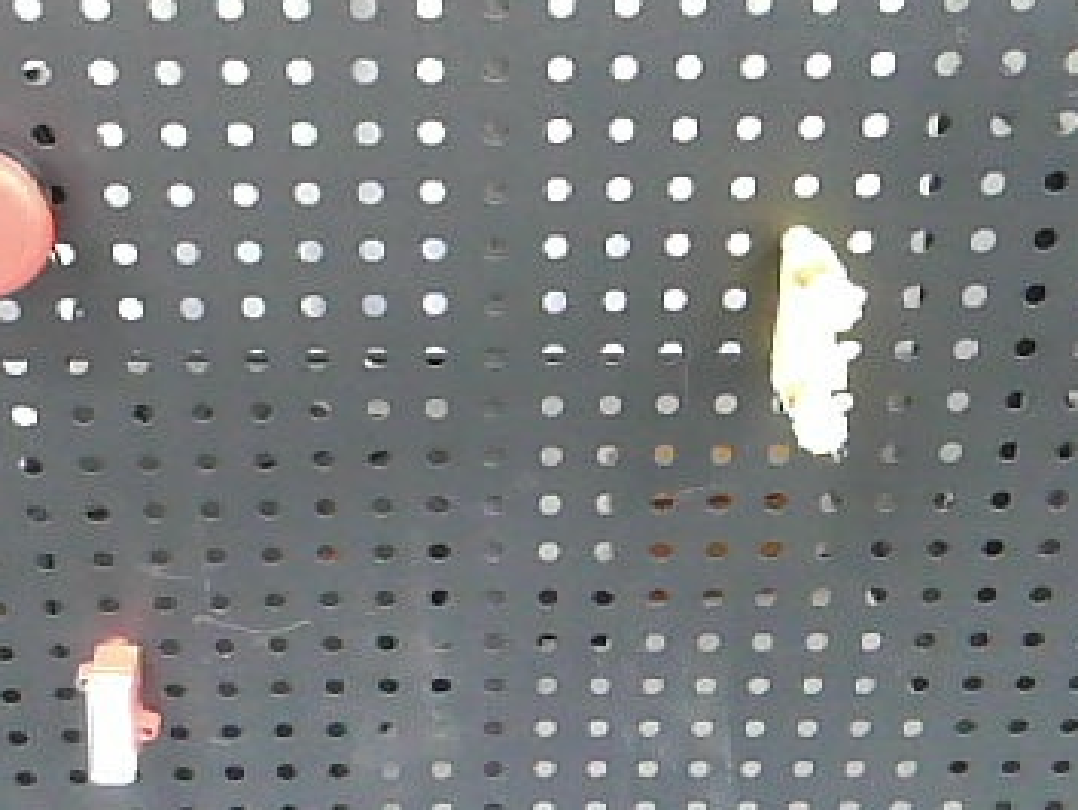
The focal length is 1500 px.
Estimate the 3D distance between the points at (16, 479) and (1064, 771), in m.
0.33
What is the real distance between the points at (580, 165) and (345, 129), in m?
0.06
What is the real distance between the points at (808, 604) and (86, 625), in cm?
21.0
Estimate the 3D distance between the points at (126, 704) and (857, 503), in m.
0.21
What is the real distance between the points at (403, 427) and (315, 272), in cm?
5.2
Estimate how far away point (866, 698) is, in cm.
45.1
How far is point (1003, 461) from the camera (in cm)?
42.0
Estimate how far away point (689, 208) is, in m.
0.38
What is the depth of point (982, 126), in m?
0.38
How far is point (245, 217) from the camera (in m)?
0.38
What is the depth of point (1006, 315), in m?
0.40
